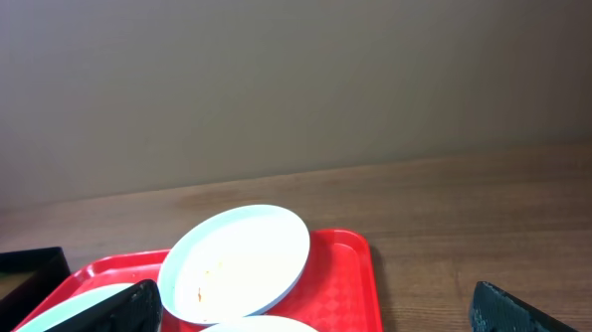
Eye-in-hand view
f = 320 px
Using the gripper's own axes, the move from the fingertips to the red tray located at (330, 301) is 1.5 centimeters right, 18.2 centimeters down and 17.6 centimeters forward.
